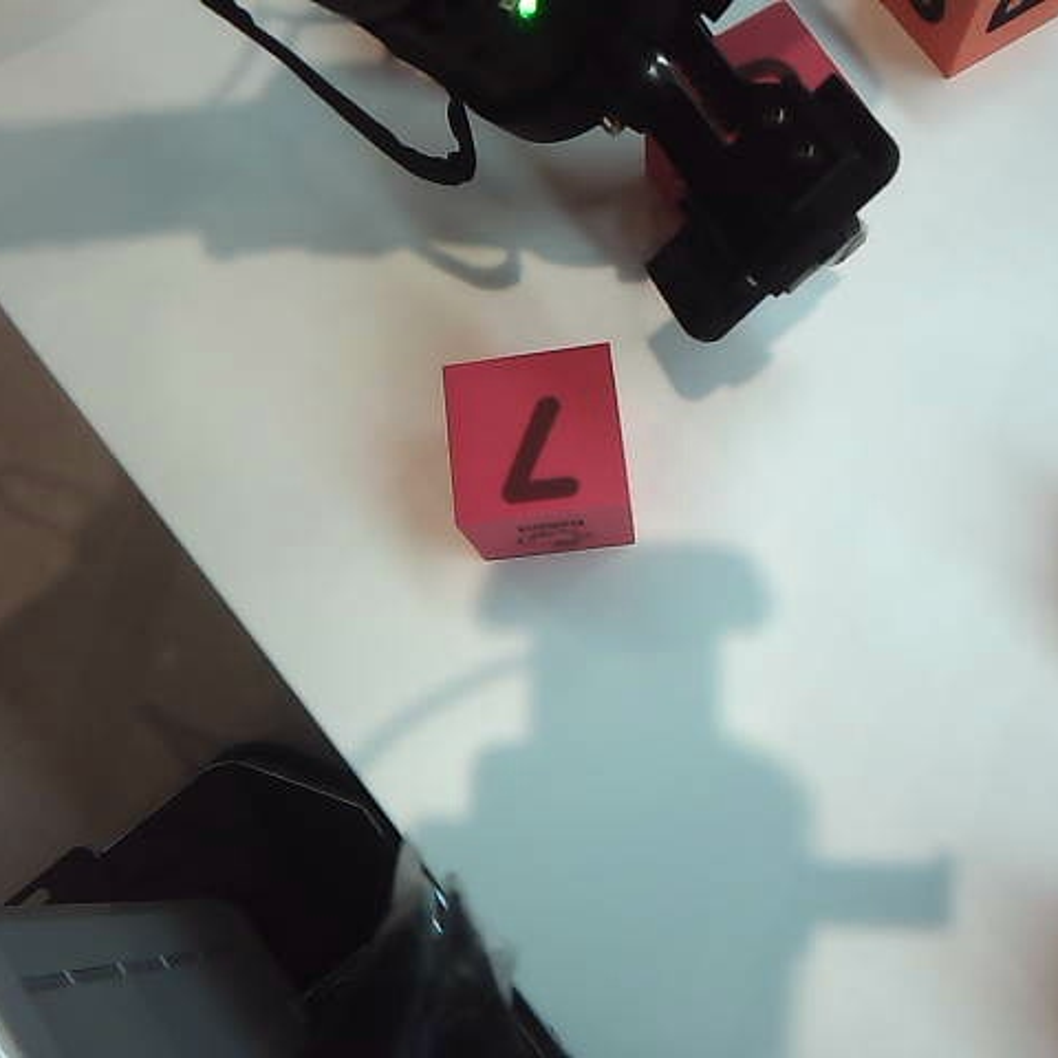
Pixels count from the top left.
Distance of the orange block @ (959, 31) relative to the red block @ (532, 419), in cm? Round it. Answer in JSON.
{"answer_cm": 20}
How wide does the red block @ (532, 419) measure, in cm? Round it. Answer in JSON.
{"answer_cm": 5}
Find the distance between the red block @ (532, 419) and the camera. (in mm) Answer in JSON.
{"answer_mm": 291}
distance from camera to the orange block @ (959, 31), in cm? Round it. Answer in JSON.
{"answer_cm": 34}
